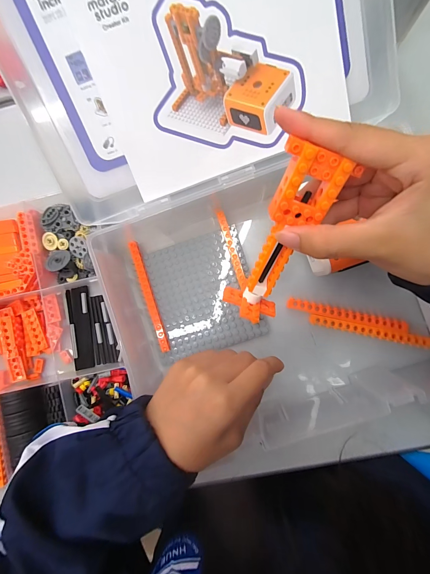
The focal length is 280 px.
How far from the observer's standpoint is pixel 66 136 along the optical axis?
0.784 ft

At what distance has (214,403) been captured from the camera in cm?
19.8

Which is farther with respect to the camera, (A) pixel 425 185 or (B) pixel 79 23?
(B) pixel 79 23

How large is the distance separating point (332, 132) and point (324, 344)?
21.9cm

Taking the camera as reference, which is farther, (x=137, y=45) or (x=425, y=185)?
(x=137, y=45)

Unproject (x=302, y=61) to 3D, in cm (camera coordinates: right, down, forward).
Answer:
(7.2, -18.5, 23.0)

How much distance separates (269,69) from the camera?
0.232 meters

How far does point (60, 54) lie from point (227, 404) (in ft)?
0.970

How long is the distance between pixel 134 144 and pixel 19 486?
0.978 ft

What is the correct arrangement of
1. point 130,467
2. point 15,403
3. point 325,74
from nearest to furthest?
point 130,467
point 325,74
point 15,403

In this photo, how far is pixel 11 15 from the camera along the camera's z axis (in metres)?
0.207

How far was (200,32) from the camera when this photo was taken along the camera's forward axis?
0.219 m

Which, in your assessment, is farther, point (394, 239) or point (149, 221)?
point (149, 221)

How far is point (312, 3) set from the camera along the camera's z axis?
217mm

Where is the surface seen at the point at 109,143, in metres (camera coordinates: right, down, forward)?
(-0.092, -0.125, 0.243)

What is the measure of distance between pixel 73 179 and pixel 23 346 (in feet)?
0.642

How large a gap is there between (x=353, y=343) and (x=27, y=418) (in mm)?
355

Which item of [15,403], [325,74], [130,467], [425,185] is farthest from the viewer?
[15,403]

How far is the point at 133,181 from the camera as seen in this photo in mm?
257

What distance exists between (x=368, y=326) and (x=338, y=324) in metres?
0.031

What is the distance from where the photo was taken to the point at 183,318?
31.3 centimetres

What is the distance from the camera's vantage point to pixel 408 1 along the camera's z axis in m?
0.243

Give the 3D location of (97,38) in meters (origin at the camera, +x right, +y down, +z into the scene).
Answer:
(-0.089, -0.189, 0.212)
